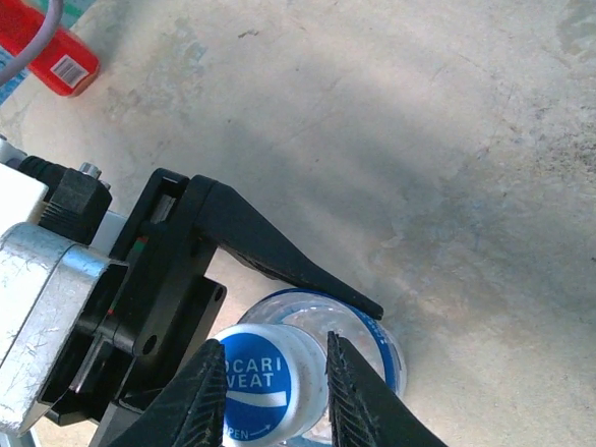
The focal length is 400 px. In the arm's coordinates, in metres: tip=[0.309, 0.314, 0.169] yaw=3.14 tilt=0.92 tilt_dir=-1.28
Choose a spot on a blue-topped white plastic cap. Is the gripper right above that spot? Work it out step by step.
Blue-topped white plastic cap: pixel (276, 399)
Where the gripper would land: (276, 359)
Gap right in the picture ≈ 0.000 m
Gap up in the picture ≈ -0.009 m
Picture right, in the arm's axes = (cos(yaw), sin(yaw)) = (cos(3.14), sin(3.14)) = (-1.000, 0.002)
Picture up, in the arm's axes = (-sin(yaw), cos(yaw)) = (-0.002, -1.000)
Move = gap right · picture right + gap up · picture up = 0.000 · (-1.000, 0.002) + (-0.009) · (-0.002, -1.000) = (0.000, 0.009) m
Target = tip + move = (0.309, 0.314) + (0.000, 0.009) = (0.309, 0.323) m
Length of the move = √(0.000² + 0.009²) = 0.009 m
Lined up (within 0.02 m)? 0.009 < 0.02, so yes
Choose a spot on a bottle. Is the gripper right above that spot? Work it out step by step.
Bottle: pixel (276, 347)
Where the gripper would land: (276, 359)
Gap right in the picture ≈ 0.001 m
Gap up in the picture ≈ 0.003 m
Picture right, in the arm's axes = (cos(yaw), sin(yaw)) = (cos(3.14), sin(3.14)) = (-1.000, 0.002)
Picture up, in the arm's axes = (-sin(yaw), cos(yaw)) = (-0.002, -1.000)
Move = gap right · picture right + gap up · picture up = 0.001 · (-1.000, 0.002) + 0.003 · (-0.002, -1.000) = (-0.001, -0.003) m
Target = tip + move = (0.309, 0.314) + (-0.001, -0.003) = (0.308, 0.311) m
Length of the move = √((-0.001)² + (-0.003)²) = 0.003 m
Lined up (within 0.02 m)? 0.003 < 0.02, so yes
